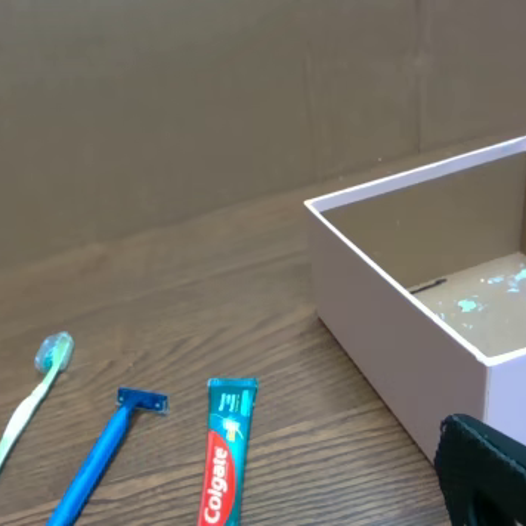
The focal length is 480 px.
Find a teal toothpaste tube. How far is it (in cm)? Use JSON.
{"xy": [232, 392], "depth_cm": 33.2}
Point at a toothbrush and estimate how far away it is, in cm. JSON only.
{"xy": [52, 358], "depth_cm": 40.9}
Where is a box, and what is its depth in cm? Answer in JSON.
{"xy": [495, 254], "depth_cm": 40.3}
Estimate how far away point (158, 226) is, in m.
0.62
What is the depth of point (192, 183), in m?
0.60
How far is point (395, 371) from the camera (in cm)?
27.4
